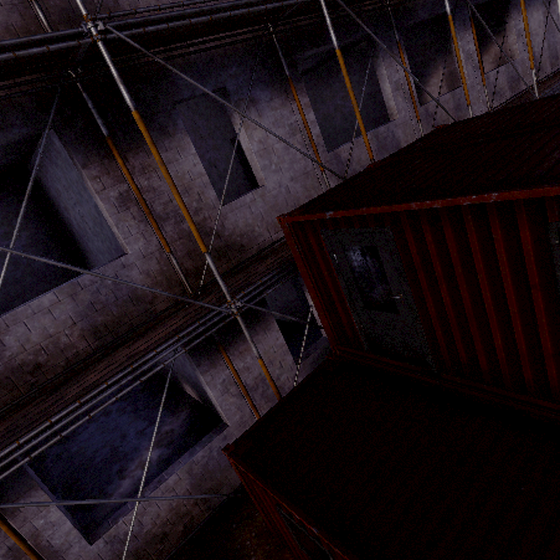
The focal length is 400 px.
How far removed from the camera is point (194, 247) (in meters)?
7.64

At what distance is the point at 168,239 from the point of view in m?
7.35

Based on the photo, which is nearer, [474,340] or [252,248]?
[474,340]

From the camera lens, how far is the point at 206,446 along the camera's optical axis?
8.02 metres

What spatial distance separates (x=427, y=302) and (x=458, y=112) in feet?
33.6

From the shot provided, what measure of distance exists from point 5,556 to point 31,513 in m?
0.63

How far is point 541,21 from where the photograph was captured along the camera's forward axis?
15.4m

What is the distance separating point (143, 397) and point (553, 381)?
1208 cm

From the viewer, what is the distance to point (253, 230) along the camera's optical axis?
834 cm

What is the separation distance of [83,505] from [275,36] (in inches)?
442

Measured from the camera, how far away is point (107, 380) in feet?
18.0

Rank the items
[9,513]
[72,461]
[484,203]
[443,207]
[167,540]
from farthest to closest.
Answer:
[72,461] > [167,540] > [9,513] > [443,207] > [484,203]

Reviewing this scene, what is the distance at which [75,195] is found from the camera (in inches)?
382

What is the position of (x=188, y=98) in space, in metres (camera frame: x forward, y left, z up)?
(7.46, 1.68, 3.36)

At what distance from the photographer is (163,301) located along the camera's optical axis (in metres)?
7.37

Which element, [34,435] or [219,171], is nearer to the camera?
[34,435]

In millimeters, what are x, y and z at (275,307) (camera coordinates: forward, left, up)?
(14178, 147, -957)

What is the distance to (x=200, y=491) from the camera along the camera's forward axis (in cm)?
800

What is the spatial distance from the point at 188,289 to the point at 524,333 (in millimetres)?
5422

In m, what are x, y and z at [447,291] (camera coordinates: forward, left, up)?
(4.49, -1.95, -0.13)

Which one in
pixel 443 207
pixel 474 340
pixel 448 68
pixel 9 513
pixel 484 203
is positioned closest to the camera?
pixel 484 203

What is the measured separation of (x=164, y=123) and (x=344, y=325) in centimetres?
476

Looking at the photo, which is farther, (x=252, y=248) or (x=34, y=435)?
(x=252, y=248)
